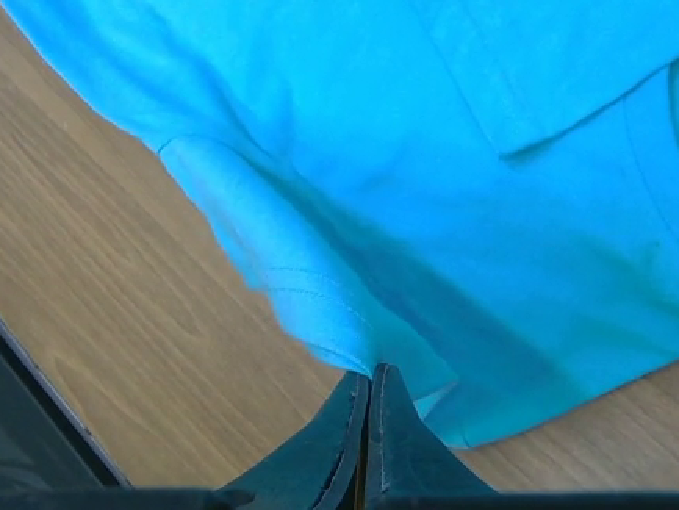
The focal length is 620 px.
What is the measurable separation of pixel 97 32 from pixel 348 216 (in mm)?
199

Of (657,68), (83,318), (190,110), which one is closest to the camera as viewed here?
(657,68)

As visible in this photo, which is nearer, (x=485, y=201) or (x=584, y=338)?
(x=584, y=338)

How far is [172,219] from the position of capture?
0.359 metres

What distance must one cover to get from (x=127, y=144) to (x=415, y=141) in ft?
0.605

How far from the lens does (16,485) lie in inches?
17.25

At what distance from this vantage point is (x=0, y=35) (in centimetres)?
43.4

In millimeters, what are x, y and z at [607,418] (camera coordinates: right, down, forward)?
(109, 66, 239)

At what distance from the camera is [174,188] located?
35.8 cm

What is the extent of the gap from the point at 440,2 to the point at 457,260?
0.111m

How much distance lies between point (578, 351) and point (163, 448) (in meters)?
0.249

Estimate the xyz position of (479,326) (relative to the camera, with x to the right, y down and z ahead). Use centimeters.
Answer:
(6.1, 3.1, 26.5)

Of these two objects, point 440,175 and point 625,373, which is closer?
point 625,373

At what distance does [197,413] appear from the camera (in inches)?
13.93

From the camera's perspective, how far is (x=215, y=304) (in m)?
0.345

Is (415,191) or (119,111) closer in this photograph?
(415,191)

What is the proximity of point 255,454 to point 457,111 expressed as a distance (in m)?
0.205

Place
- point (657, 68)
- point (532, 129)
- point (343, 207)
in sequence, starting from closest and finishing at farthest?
1. point (657, 68)
2. point (532, 129)
3. point (343, 207)

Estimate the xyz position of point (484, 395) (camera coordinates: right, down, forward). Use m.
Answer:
(0.063, 0.061, 0.262)

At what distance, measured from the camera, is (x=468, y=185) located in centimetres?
26.7

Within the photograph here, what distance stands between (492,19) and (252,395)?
21.8 centimetres

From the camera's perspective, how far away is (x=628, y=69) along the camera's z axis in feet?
0.756

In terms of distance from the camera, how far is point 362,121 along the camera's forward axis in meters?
0.294
